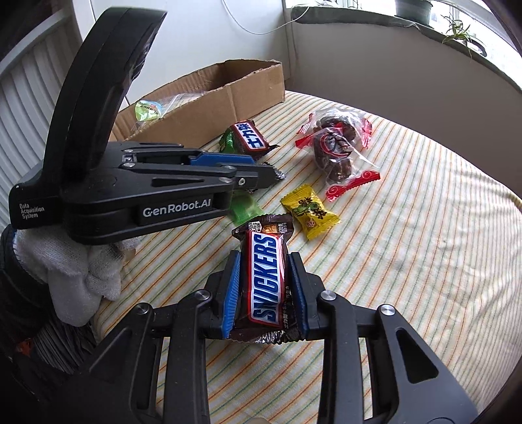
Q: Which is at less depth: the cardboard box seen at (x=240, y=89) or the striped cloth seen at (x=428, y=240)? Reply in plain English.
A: Of the two, the cardboard box seen at (x=240, y=89) and the striped cloth seen at (x=428, y=240), the one nearest the camera is the striped cloth.
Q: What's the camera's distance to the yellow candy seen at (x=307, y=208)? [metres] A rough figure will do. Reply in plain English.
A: Measured from the camera, the yellow candy seen at (x=307, y=208) is 0.15 metres away.
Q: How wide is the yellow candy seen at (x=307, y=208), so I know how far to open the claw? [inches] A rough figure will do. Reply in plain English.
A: Measured across, the yellow candy seen at (x=307, y=208) comes to 1 inch.
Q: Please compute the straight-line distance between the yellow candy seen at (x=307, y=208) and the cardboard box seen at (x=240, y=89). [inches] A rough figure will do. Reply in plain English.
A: The direct distance between the yellow candy seen at (x=307, y=208) and the cardboard box seen at (x=240, y=89) works out to 7 inches.
